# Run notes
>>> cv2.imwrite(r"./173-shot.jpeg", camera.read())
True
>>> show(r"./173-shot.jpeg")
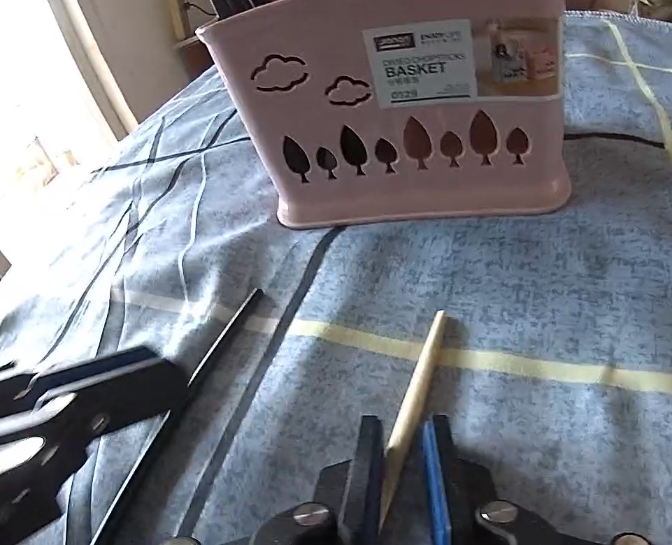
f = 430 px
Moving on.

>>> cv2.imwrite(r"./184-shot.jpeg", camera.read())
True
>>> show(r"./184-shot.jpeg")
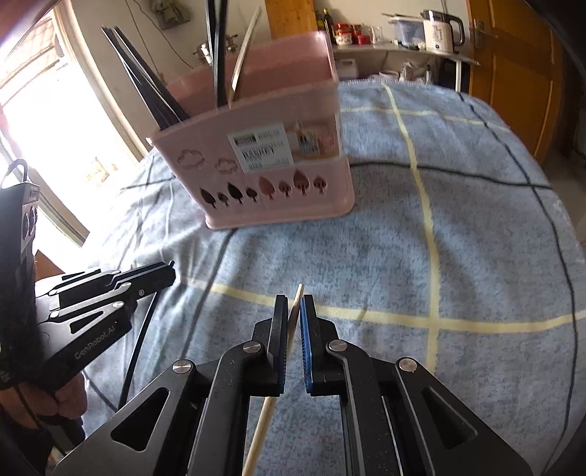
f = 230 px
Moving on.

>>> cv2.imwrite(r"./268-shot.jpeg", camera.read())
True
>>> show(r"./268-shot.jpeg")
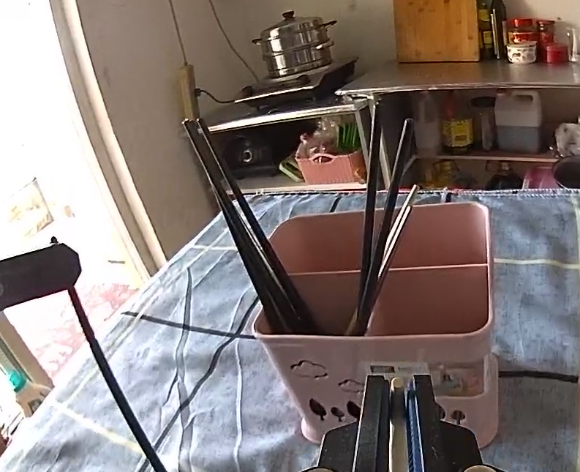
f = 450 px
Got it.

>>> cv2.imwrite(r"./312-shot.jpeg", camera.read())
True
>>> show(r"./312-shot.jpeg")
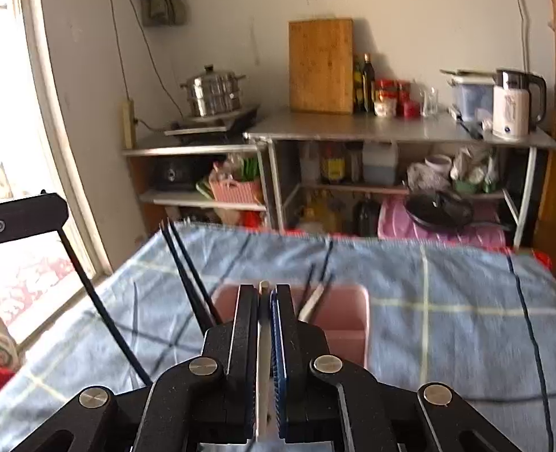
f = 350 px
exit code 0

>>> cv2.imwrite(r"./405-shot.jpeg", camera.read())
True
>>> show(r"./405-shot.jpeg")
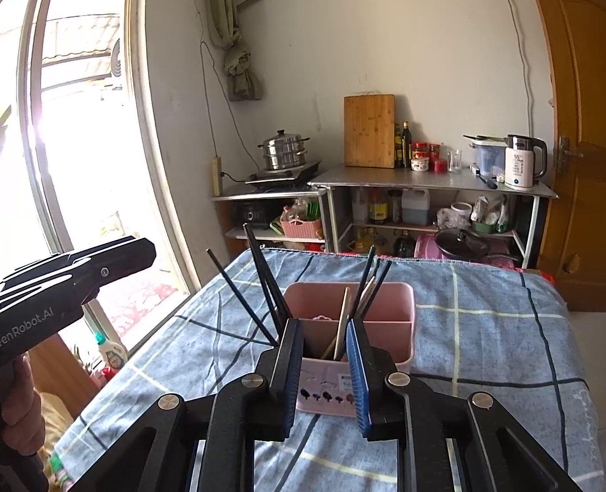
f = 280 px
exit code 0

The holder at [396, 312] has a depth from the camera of 305mm.
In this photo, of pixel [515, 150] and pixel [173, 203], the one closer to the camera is pixel [515, 150].
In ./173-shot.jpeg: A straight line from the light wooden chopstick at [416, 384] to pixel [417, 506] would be 39mm long.
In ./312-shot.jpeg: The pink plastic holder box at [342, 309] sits 340mm from the camera.
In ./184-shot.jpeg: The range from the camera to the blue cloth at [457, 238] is 139mm.
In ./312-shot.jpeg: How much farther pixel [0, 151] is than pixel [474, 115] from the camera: 1689mm.
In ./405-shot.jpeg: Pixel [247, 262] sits 714mm from the camera.
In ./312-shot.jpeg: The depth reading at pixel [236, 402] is 72mm.
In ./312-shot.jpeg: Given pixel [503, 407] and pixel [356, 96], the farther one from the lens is pixel [356, 96].
